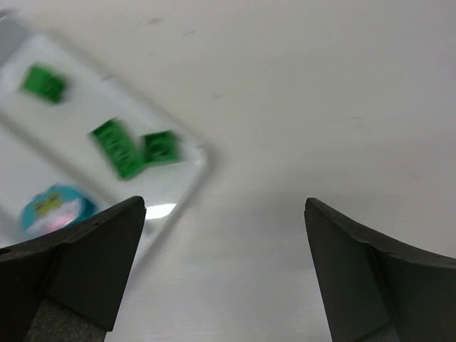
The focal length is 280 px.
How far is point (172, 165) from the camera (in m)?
0.31
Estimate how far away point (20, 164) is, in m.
0.30
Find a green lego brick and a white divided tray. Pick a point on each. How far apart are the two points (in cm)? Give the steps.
Green lego brick: at (111, 137), depth ≈ 30.2 cm
White divided tray: at (48, 149), depth ≈ 30.6 cm
Difference in the image plane ≈ 7.4 cm
Depth difference = 30.6 − 30.2 = 0.4 cm
Distance = √(difference in the image plane² + depth difference²) = √(7.4² + 0.4²) = 7.4 cm
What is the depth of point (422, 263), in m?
0.06
